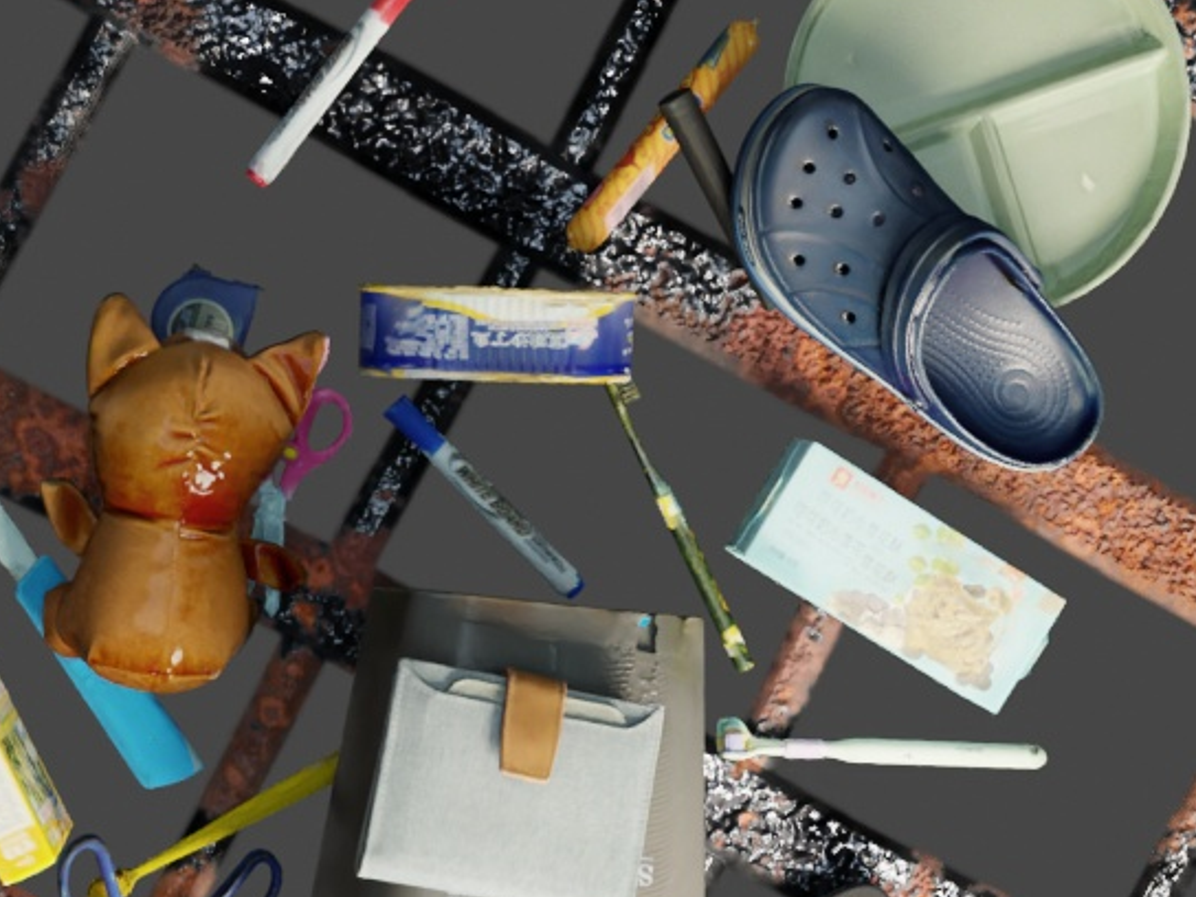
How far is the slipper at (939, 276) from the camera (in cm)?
105.8
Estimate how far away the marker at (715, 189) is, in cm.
109.2
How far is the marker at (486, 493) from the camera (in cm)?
110.6
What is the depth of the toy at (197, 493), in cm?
104.2
